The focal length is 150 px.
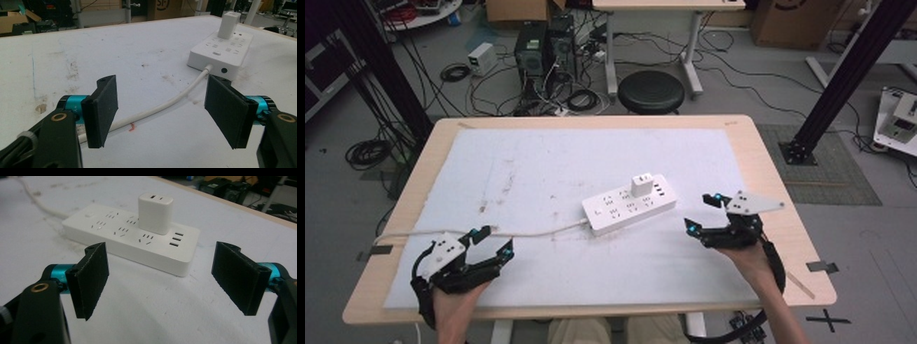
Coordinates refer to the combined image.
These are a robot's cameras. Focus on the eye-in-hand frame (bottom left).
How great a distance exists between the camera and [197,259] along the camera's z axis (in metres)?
0.238

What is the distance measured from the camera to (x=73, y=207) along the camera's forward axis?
0.347 meters

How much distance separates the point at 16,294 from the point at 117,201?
0.937ft

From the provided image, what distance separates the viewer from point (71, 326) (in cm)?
15.8

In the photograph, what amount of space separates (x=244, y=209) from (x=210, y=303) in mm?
316

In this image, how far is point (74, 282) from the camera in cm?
7.1

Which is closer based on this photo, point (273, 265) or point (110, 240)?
point (273, 265)

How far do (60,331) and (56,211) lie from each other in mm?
344

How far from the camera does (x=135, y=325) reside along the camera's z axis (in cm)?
16.2

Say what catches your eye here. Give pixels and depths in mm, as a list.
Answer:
- strip [130, 239]: 221 mm

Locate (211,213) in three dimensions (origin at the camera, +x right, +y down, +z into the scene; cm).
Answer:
(14.5, -10.7, 35.1)

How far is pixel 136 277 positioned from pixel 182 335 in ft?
0.295

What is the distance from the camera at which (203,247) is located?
25.9 centimetres

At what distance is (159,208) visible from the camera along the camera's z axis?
8.06 inches

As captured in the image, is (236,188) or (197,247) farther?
(236,188)

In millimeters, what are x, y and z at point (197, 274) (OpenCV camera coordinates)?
(70, 22, 215)

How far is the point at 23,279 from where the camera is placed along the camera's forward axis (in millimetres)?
199

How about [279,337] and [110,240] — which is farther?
[110,240]
